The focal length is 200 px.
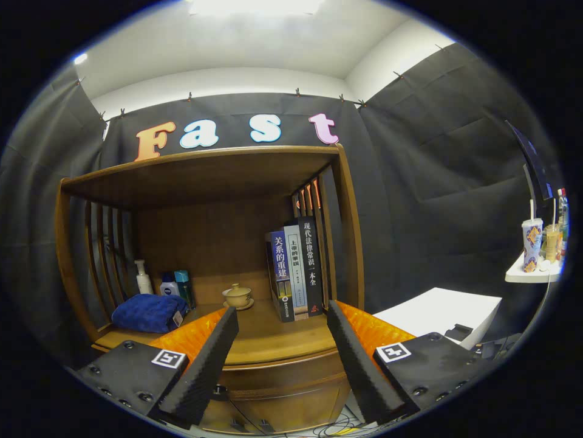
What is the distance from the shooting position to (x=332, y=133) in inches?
43.60

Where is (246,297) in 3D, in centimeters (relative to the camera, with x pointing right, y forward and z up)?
(-12.3, 50.2, -24.8)

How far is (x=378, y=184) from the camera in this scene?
3.734 ft

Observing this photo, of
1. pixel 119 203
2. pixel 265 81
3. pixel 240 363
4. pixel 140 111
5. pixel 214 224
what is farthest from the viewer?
pixel 265 81

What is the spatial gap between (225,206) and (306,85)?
1.358 m

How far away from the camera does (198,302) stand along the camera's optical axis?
0.543 metres

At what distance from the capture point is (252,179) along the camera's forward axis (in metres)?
0.452

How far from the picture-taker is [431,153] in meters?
0.891

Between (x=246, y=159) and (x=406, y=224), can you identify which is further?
(x=406, y=224)

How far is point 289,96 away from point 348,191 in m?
1.145

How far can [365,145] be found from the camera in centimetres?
116.9

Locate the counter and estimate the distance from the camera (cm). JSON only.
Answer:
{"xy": [274, 344], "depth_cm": 30.6}

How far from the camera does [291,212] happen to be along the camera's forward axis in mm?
672

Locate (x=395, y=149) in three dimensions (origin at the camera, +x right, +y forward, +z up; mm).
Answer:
(674, 1085, 517)

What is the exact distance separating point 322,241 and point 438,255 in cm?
89.5

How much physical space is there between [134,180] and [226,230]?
1.150ft

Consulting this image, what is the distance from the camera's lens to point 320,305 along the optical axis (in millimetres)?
426

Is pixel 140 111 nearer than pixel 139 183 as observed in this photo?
No
